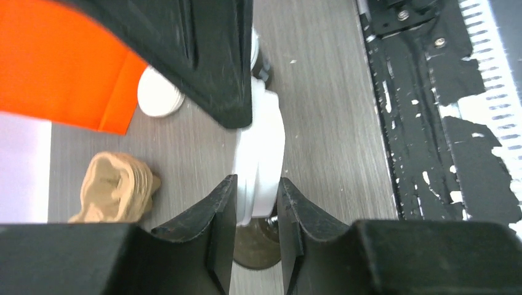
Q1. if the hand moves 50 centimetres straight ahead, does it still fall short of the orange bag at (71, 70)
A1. No

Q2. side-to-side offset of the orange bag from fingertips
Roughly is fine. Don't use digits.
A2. Left: twenty-eight centimetres

